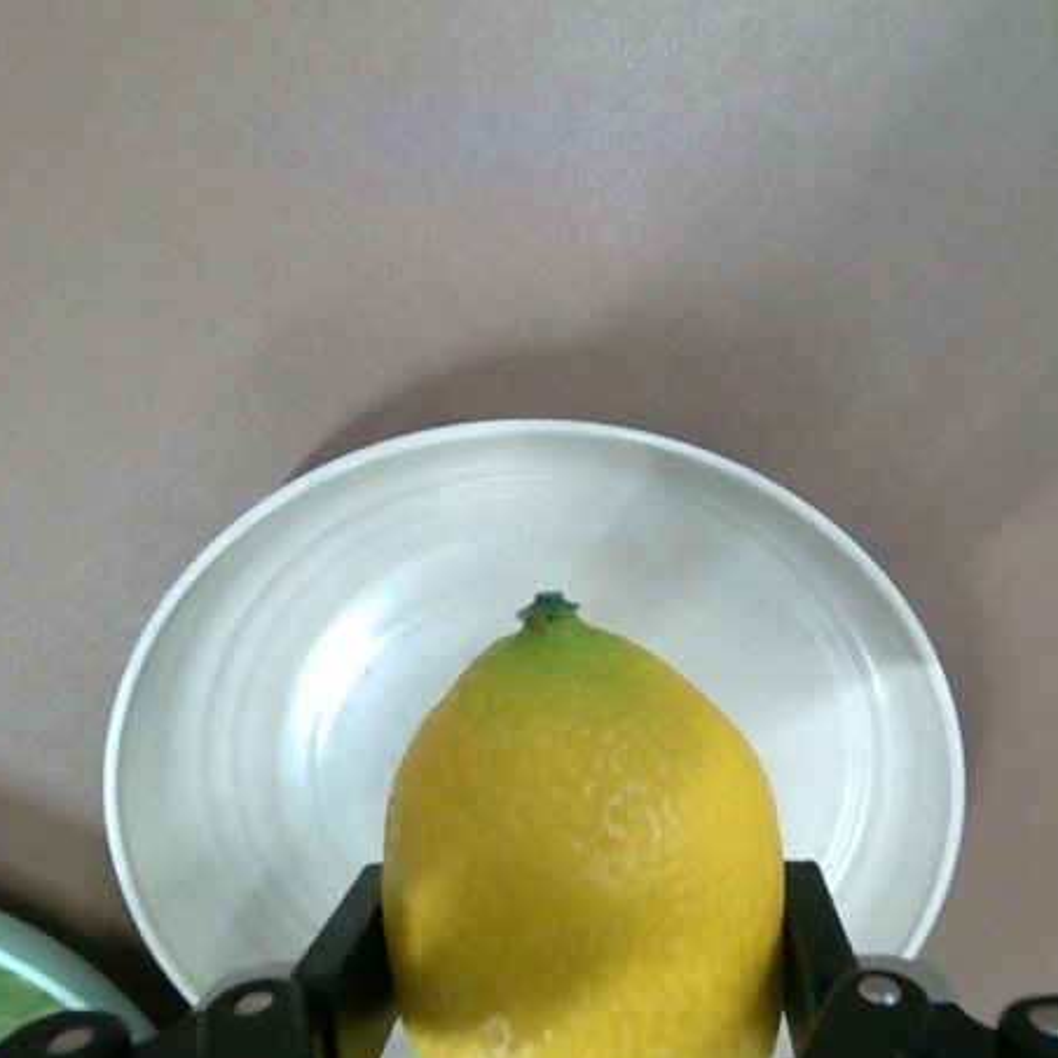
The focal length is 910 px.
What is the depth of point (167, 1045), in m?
0.111
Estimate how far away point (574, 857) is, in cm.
11.6
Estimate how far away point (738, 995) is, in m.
0.122
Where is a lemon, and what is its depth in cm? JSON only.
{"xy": [581, 876], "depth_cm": 11.6}
